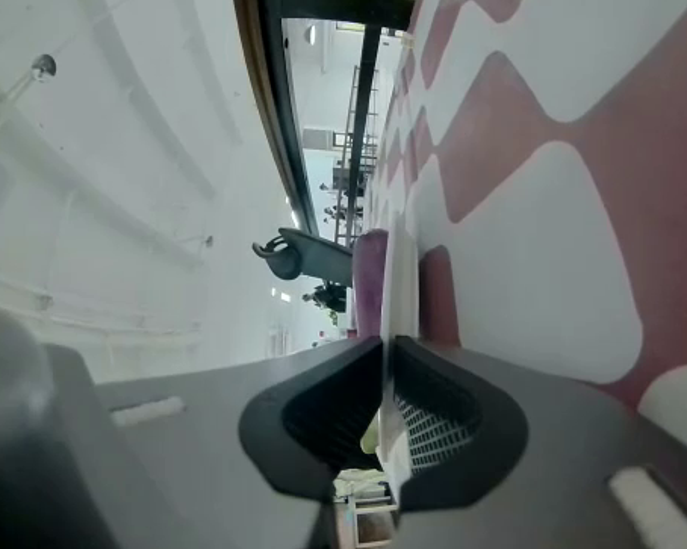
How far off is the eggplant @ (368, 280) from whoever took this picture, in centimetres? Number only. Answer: 16.7
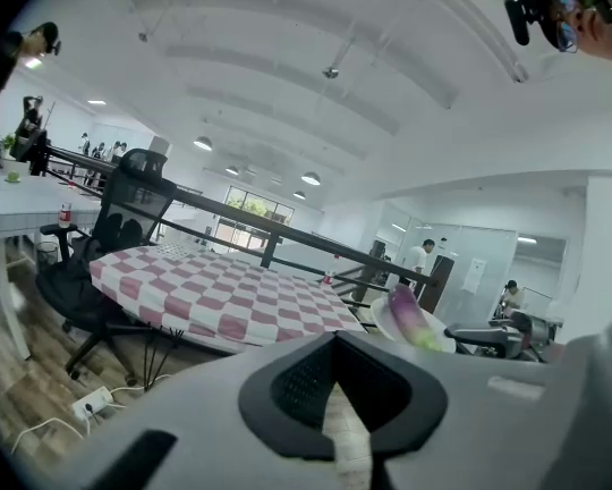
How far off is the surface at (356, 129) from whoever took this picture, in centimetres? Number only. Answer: 353.7
